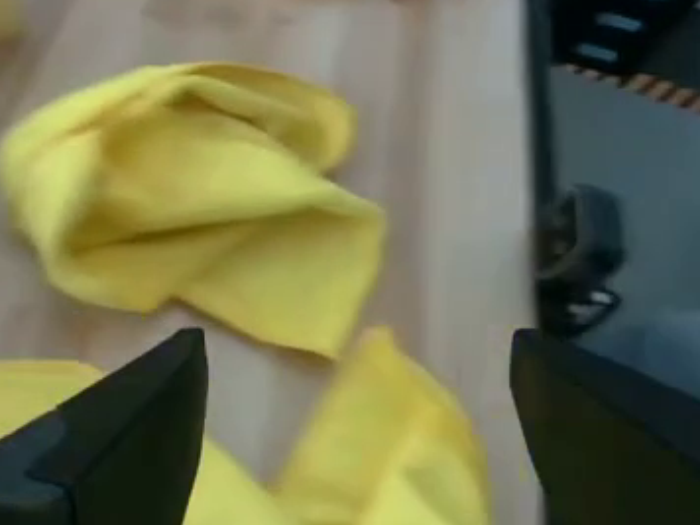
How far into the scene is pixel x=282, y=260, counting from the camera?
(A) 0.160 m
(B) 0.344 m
B
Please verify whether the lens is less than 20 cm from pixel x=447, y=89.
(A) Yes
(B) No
B
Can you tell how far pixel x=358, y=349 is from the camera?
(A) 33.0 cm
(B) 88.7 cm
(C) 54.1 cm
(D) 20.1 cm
A
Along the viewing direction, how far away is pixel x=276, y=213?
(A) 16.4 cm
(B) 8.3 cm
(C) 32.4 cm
C
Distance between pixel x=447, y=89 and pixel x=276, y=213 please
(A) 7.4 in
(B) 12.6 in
A
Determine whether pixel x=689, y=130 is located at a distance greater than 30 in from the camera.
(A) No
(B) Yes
B
